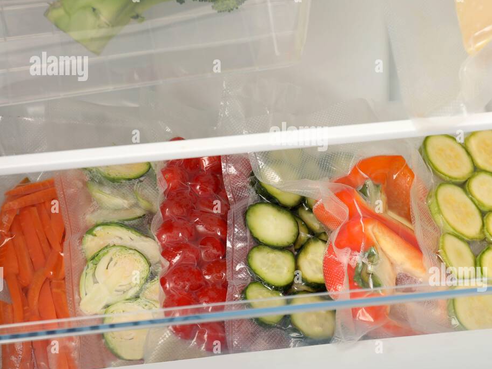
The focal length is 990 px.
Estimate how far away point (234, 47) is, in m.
0.68
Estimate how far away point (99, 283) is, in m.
0.77
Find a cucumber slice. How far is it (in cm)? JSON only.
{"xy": [119, 239], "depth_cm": 79.4}
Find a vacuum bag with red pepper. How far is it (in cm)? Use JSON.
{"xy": [327, 242], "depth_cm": 77.4}
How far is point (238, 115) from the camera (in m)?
0.82
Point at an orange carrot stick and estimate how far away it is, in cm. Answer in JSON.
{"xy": [18, 319], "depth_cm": 79.0}
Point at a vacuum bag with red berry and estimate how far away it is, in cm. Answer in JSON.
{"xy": [191, 254], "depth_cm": 78.3}
